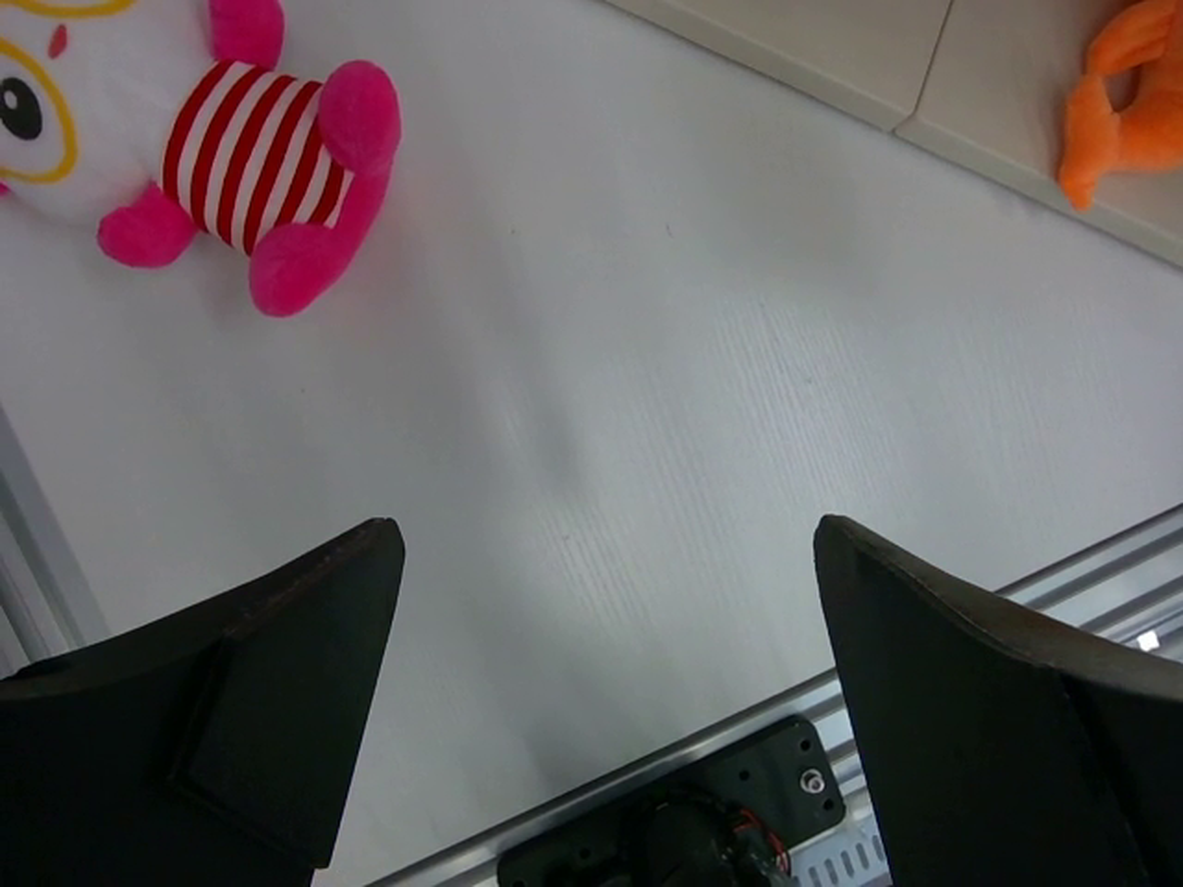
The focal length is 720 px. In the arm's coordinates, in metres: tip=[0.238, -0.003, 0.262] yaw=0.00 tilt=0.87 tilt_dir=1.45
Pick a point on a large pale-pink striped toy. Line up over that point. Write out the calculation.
Large pale-pink striped toy: at (154, 128)
Going straight down, the gripper lands at: (545, 477)
Error right in the image ≈ -0.167 m
Error up in the image ≈ 0.152 m
Image right, in the arm's axes = (cos(yaw), sin(yaw)) = (cos(0.00), sin(0.00)) = (1.000, 0.000)
Image up, in the arm's axes = (-sin(yaw), cos(yaw)) = (0.000, 1.000)
Move = error right × image right + error up × image up = -0.167 × (1.000, 0.000) + 0.152 × (0.000, 1.000) = (-0.167, 0.152) m
New position = tip + move = (0.238, -0.003) + (-0.167, 0.152) = (0.071, 0.149) m
Distance to move = √((-0.167)² + 0.152²) = 0.226 m
Lined up already (within 0.02 m)? 0.226 ≥ 0.02, so no
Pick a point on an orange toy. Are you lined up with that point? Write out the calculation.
Orange toy: at (1139, 139)
Going straight down, the gripper lands at: (545, 477)
Error right in the image ≈ 0.317 m
Error up in the image ≈ 0.182 m
Image right, in the arm's axes = (cos(yaw), sin(yaw)) = (cos(0.00), sin(0.00)) = (1.000, 0.000)
Image up, in the arm's axes = (-sin(yaw), cos(yaw)) = (0.000, 1.000)
Move = error right × image right + error up × image up = 0.317 × (1.000, 0.000) + 0.182 × (0.000, 1.000) = (0.317, 0.182) m
New position = tip + move = (0.238, -0.003) + (0.317, 0.182) = (0.555, 0.179) m
Distance to move = √(0.317² + 0.182²) = 0.366 m
Lined up (within 0.02 m)? 0.366 ≥ 0.02, so no
